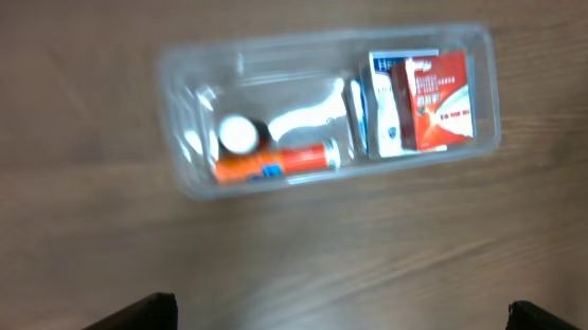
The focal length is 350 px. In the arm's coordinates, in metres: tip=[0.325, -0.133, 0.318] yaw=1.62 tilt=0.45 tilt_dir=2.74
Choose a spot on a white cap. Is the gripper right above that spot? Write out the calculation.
White cap: pixel (238, 133)
Where the gripper would land: (282, 206)
Gap right in the picture ~ -0.045 m
Gap up in the picture ~ 0.077 m
Picture right, in the arm's axes = (cos(yaw), sin(yaw)) = (cos(1.62), sin(1.62)) = (-0.049, 0.999)
Picture up, in the arm's axes = (-sin(yaw), cos(yaw)) = (-0.999, -0.049)
Move = gap right * picture right + gap up * picture up = -0.045 * (-0.049, 0.999) + 0.077 * (-0.999, -0.049) = (-0.075, -0.049) m
New position = tip + move = (0.325, -0.133) + (-0.075, -0.049) = (0.250, -0.182) m
Length of the move = sqrt((-0.075)**2 + (-0.049)**2) = 0.090 m
Lined up (within 0.02 m)? 0.090 >= 0.02, so no
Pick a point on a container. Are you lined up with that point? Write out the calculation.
Container: pixel (283, 80)
Where the gripper would land: (282, 206)
Gap right in the picture ~ 0.000 m
Gap up in the picture ~ 0.147 m
Picture right, in the arm's axes = (cos(yaw), sin(yaw)) = (cos(1.62), sin(1.62)) = (-0.049, 0.999)
Picture up, in the arm's axes = (-sin(yaw), cos(yaw)) = (-0.999, -0.049)
Move = gap right * picture right + gap up * picture up = 0.000 * (-0.049, 0.999) + 0.147 * (-0.999, -0.049) = (-0.147, -0.007) m
New position = tip + move = (0.325, -0.133) + (-0.147, -0.007) = (0.178, -0.140) m
Length of the move = sqrt((-0.147)**2 + (-0.007)**2) = 0.147 m
Lined up (within 0.02 m)? 0.147 >= 0.02, so no
